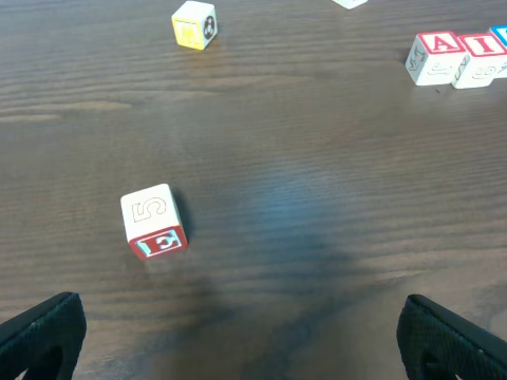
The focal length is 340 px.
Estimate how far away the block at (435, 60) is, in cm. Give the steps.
Actual span: about 4.2 cm
Edge pixels: (435, 32), (435, 84)
Apparent span = 84 - 32 = 52 px
Distance = focal length * actual span / apparent span = 340 * 4.2 / 52 = 27.5 cm
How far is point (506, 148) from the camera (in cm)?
24.6
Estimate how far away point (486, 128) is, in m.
0.26
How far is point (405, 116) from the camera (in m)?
0.27
